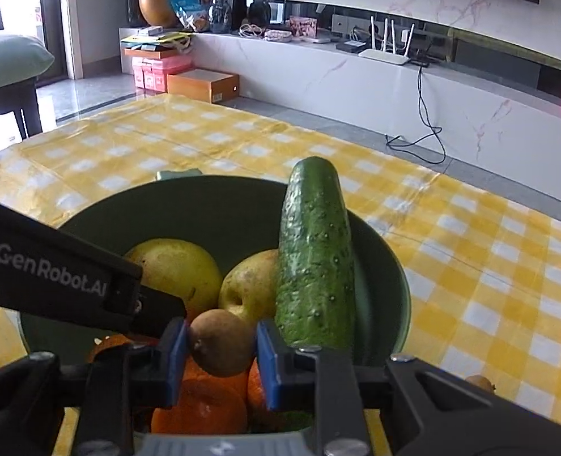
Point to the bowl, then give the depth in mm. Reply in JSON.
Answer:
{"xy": [207, 209], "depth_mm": 291}

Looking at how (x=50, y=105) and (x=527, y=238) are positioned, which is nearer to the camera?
(x=527, y=238)

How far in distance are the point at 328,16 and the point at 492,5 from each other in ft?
2.672

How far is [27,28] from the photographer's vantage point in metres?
2.154

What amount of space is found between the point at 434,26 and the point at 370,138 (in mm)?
612

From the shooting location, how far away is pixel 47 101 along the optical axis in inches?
81.66

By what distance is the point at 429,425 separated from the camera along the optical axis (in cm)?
6.5

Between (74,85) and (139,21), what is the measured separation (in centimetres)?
57.5

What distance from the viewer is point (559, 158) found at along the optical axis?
4.447ft

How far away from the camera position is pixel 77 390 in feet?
0.267

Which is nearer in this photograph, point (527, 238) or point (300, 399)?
point (300, 399)

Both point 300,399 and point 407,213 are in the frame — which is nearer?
point 300,399

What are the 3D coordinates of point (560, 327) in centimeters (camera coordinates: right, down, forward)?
(24.2, 8.3, 29.9)

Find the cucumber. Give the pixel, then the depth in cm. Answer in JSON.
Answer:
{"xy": [315, 255], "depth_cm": 20.5}

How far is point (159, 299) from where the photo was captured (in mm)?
131

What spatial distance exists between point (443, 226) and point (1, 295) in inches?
16.01

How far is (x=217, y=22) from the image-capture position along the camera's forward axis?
2061mm

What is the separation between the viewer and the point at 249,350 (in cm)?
13.4

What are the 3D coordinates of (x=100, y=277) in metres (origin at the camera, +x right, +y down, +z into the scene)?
(-0.044, 0.012, 0.097)
